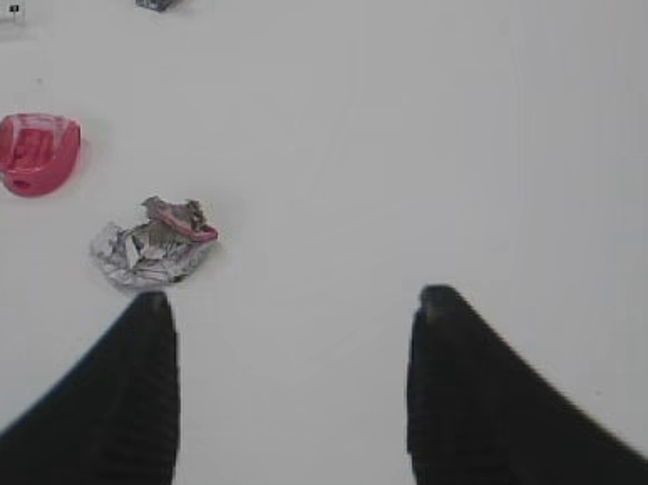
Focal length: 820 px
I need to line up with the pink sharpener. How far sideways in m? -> left: 0.115 meters
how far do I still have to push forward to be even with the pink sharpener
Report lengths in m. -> 0.256 meters
